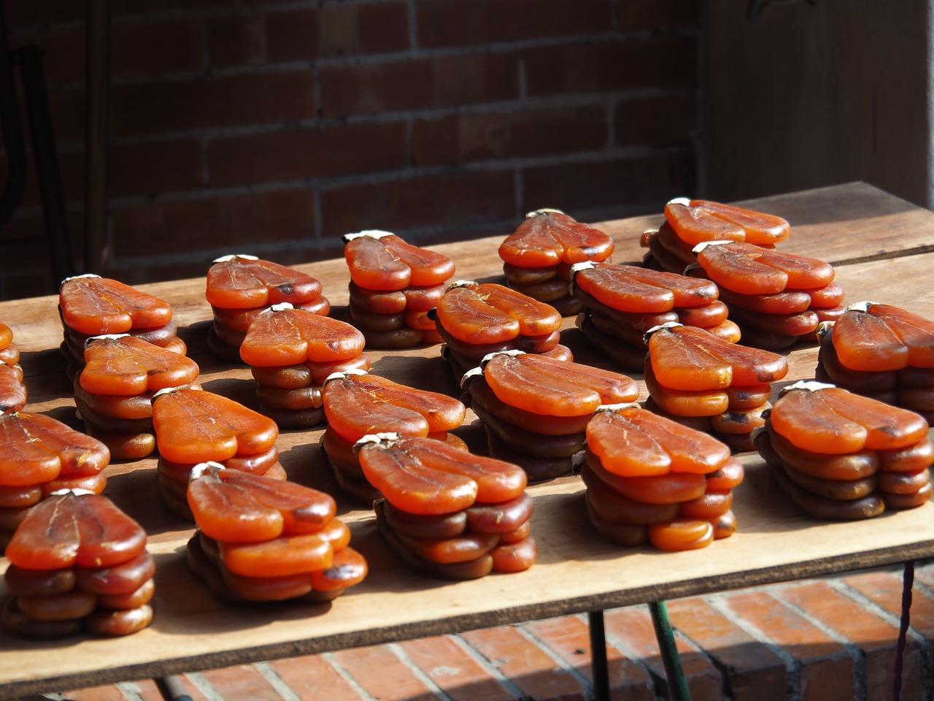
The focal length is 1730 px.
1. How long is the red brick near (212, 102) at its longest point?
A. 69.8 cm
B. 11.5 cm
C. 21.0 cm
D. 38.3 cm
C
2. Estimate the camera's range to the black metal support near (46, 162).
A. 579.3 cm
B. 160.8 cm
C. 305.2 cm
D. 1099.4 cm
B
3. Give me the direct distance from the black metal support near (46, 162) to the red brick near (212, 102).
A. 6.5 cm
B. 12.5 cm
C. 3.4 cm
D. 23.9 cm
D
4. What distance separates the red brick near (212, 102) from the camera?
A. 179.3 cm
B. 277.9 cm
A
